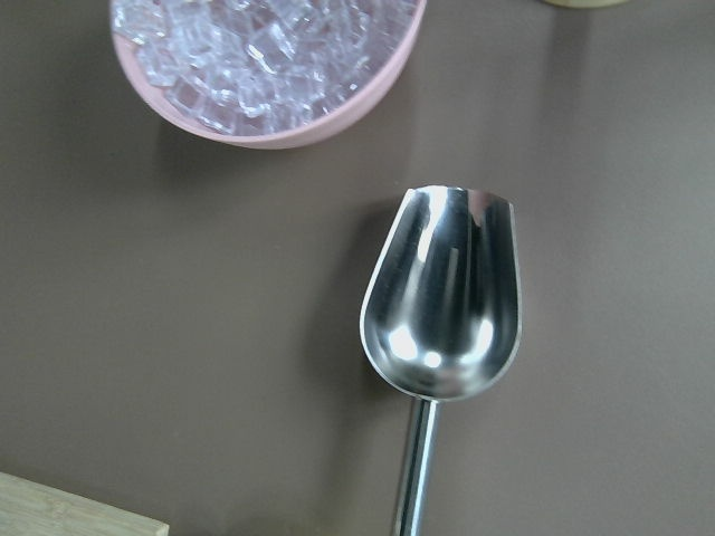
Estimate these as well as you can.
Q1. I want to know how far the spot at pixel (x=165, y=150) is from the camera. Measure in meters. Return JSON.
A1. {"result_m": 0.425}

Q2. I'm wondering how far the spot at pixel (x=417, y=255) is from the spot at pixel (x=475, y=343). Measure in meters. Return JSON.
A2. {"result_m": 0.070}

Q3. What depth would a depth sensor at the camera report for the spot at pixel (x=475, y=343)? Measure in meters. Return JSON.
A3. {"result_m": 0.336}

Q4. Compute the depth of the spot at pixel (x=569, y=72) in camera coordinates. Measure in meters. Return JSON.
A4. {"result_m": 0.376}

